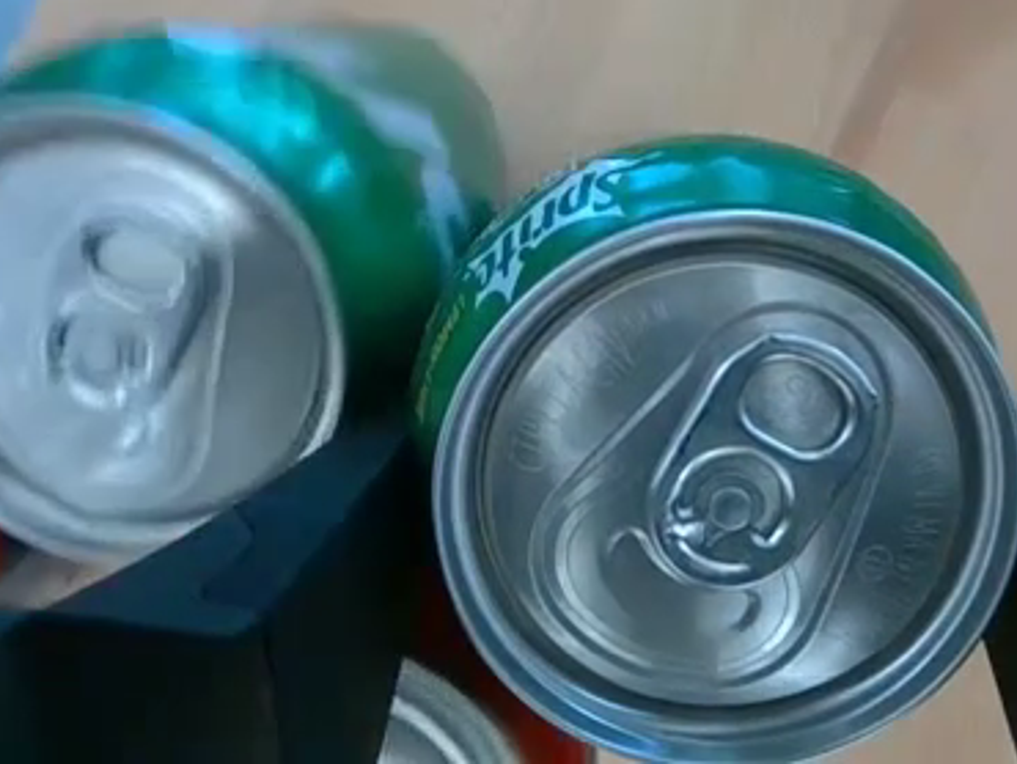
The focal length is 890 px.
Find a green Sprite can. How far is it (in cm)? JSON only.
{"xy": [718, 416], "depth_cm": 8.7}
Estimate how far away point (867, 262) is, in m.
0.08
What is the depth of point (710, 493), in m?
0.09
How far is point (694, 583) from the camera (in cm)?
8.8
